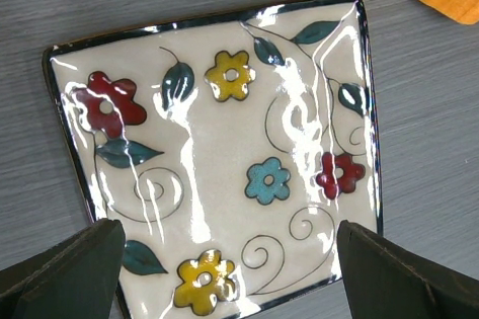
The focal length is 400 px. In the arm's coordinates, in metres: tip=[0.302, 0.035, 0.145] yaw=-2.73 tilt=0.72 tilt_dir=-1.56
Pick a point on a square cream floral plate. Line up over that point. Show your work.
Square cream floral plate: at (220, 131)
Going straight down, the gripper lands at: (172, 167)
Error right in the picture ≈ 0.032 m
Error up in the picture ≈ 0.022 m
Picture right, in the arm's axes = (cos(yaw), sin(yaw)) = (cos(-2.73), sin(-2.73)) = (-0.916, -0.400)
Picture up, in the arm's axes = (-sin(yaw), cos(yaw)) = (0.400, -0.916)
Move = error right × picture right + error up × picture up = 0.032 × (-0.916, -0.400) + 0.022 × (0.400, -0.916) = (-0.021, -0.033) m
Goal = tip + move = (0.302, 0.035) + (-0.021, -0.033) = (0.281, 0.002) m
Distance to move = √((-0.021)² + (-0.033)²) = 0.039 m
Already lined up (within 0.02 m)? 0.039 ≥ 0.02, so no
